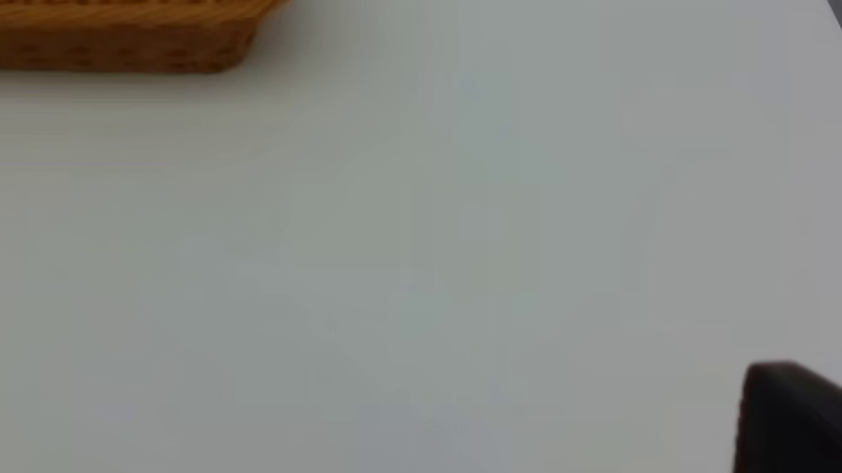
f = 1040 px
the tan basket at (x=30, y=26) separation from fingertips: 15.2 inches
